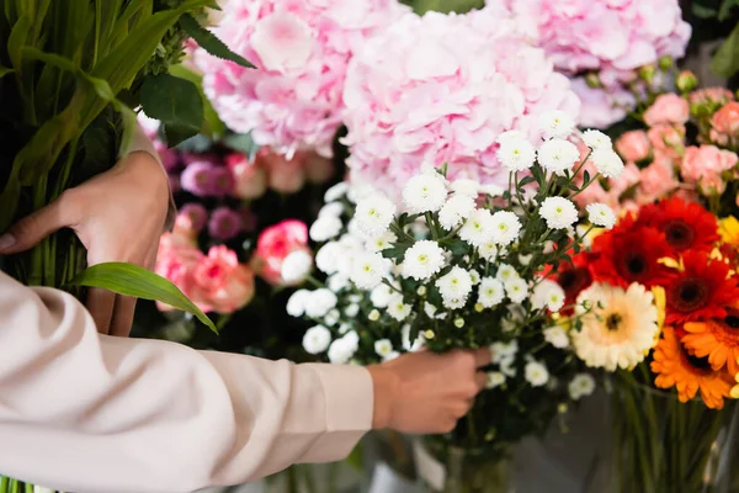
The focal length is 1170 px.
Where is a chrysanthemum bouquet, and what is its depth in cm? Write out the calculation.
Pixel: (464, 282)
Opposite edges: (379, 360), (597, 134)
Apparent size = √((597 − 379)² + (360 − 134)²) = 314 px
True size ≈ 30.1 cm
Distance = focal length × true size ÷ apparent size = 1170 × 30.1 ÷ 314 = 112.2 cm
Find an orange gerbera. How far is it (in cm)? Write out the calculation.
Pixel: (689, 372)
Opposite edges: (655, 348), (723, 399)
Apparent size = √((723 − 655)² + (399 − 348)²) = 85 px
True size ≈ 8.0 cm
Distance = focal length × true size ÷ apparent size = 1170 × 8.0 ÷ 85 = 110.1 cm
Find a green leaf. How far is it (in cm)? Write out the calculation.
Pixel: (139, 286)
Opposite edges: (85, 269), (217, 329)
Apparent size = √((217 − 85)² + (329 − 269)²) = 145 px
True size ≈ 11.7 cm
Distance = focal length × true size ÷ apparent size = 1170 × 11.7 ÷ 145 = 94.4 cm
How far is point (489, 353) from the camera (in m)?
1.217
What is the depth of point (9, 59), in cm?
92.7
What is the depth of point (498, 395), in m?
1.269
